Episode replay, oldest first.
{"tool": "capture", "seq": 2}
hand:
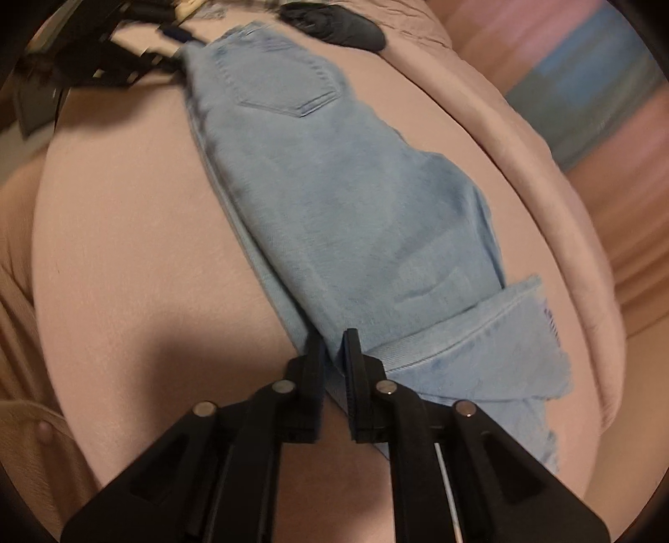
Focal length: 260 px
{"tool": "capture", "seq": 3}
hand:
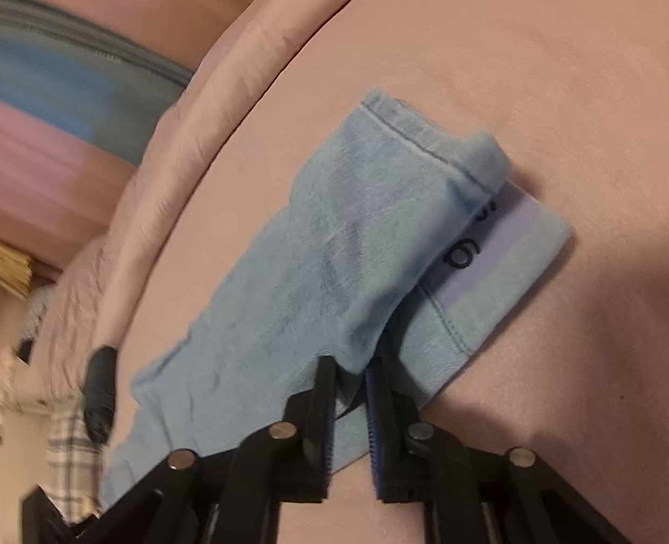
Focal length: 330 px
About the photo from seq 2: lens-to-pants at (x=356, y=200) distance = 20.0 cm
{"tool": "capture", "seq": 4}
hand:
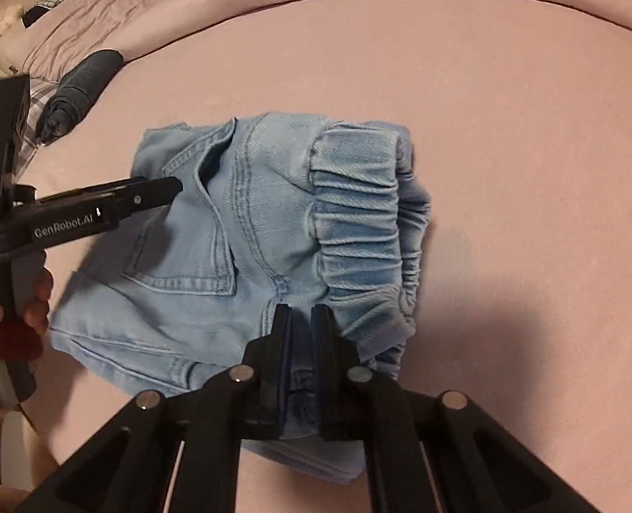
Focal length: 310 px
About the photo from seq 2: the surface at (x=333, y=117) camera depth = 23.1 cm
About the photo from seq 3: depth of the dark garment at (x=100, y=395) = 64.4 cm
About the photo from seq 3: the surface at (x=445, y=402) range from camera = 12.2 cm
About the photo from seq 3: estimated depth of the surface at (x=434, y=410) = 12.3 cm
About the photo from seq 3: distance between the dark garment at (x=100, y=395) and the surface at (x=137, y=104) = 111.3 cm
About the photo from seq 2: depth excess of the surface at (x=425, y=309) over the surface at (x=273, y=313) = 4.3 cm
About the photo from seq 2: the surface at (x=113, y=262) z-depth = 10.8 cm
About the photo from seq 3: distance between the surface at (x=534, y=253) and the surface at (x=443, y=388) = 6.3 cm
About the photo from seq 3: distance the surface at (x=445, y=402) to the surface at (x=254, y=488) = 8.8 cm
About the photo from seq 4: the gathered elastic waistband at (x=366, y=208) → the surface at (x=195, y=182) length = 10.0 cm
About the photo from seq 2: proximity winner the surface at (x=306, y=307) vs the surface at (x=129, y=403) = The surface at (x=129, y=403)
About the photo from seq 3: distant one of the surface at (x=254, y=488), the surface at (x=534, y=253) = The surface at (x=534, y=253)
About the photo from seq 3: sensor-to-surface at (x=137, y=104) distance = 110.6 cm
